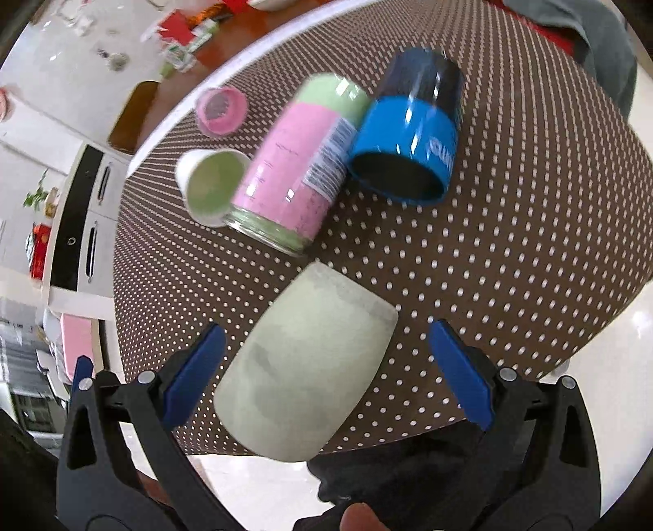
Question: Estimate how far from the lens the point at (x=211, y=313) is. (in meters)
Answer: 0.229

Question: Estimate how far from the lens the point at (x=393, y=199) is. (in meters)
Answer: 0.184

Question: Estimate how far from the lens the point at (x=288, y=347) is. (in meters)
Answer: 0.112

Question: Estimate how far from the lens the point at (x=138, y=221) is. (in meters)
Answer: 0.356

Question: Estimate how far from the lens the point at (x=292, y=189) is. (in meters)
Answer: 0.150

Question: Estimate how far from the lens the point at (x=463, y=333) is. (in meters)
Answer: 0.142

